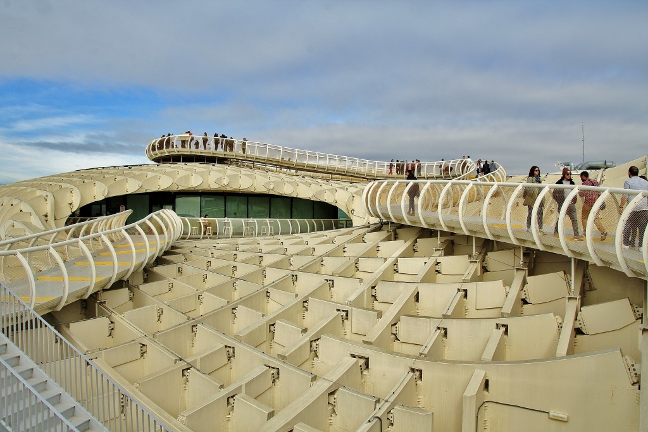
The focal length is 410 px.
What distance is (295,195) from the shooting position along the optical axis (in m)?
26.2

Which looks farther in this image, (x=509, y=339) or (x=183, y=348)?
(x=183, y=348)

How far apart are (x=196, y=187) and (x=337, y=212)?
1114cm

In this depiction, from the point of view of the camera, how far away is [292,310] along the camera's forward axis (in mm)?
11078

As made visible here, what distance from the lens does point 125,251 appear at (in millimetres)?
12414

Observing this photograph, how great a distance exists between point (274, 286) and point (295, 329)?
111 inches

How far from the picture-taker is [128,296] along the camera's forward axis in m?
11.2

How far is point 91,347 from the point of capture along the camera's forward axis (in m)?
9.23

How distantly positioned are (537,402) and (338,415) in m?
3.43

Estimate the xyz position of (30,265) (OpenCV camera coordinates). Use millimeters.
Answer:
(-5345, 899, 7414)

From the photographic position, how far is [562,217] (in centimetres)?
764

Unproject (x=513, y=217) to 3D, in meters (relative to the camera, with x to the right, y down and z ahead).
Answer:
(4.36, 0.03, 9.37)

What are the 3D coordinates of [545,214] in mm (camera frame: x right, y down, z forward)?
(4553, -39, 8375)

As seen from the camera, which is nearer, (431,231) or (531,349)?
(531,349)

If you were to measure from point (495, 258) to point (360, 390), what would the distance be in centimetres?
552

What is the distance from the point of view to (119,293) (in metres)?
11.0

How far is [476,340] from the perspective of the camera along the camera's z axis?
8.67 metres

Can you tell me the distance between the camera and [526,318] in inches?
325

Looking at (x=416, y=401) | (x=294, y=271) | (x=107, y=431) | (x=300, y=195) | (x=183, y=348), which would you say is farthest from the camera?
(x=300, y=195)

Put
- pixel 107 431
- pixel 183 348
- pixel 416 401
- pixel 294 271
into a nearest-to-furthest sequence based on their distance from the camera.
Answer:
1. pixel 107 431
2. pixel 416 401
3. pixel 183 348
4. pixel 294 271

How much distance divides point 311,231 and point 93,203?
13.0 m

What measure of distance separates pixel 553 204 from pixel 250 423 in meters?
7.19

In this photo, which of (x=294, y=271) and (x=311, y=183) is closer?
(x=294, y=271)
